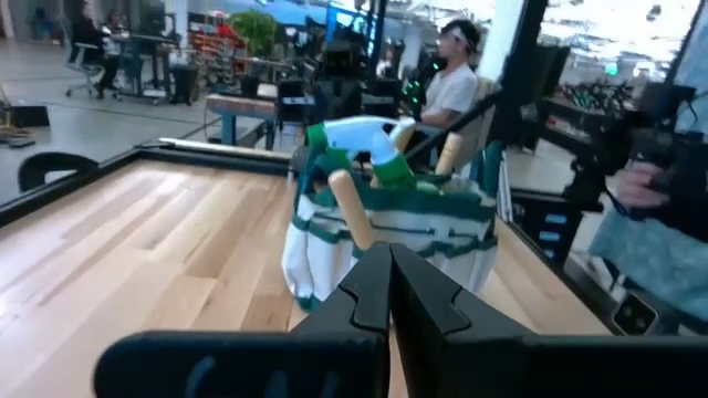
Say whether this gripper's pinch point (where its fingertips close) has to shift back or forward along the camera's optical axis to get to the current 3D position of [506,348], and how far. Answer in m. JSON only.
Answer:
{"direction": "back", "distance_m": 0.070}

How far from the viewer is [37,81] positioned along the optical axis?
13.340ft

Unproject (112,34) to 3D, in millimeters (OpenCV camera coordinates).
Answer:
(-2879, -1974, 4172)

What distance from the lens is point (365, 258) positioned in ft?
0.309

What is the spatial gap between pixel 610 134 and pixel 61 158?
1039 millimetres

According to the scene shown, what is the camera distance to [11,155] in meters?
2.780

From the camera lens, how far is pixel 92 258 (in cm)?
40.4

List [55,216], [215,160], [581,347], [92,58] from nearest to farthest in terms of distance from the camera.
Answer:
[581,347], [55,216], [215,160], [92,58]

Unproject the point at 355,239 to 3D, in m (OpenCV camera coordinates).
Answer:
(-0.001, 0.031, 0.304)

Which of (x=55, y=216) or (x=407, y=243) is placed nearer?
(x=407, y=243)

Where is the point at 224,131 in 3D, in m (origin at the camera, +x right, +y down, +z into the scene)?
(-0.678, -0.364, 1.826)

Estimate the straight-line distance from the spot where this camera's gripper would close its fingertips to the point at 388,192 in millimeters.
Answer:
212

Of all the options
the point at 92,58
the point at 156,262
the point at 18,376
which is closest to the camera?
the point at 18,376

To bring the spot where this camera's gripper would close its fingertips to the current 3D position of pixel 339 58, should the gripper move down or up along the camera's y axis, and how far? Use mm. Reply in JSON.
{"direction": "up", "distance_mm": 247}

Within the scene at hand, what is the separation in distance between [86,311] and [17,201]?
25.9cm

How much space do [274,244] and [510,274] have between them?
1.063ft

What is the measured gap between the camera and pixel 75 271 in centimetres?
37.8

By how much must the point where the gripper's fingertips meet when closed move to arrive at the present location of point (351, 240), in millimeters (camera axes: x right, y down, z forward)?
(-15, 15, 215)

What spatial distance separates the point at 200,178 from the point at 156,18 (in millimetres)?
4475

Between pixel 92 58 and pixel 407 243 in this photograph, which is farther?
pixel 92 58

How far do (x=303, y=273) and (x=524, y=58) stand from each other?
0.601m

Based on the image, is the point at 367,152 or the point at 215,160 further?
the point at 215,160

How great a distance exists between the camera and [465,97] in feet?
6.324

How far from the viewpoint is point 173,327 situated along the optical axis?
12.76 inches

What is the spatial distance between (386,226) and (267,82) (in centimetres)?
190.6

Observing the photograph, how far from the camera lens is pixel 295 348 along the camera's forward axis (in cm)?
3.5

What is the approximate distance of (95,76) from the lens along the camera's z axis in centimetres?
433.7
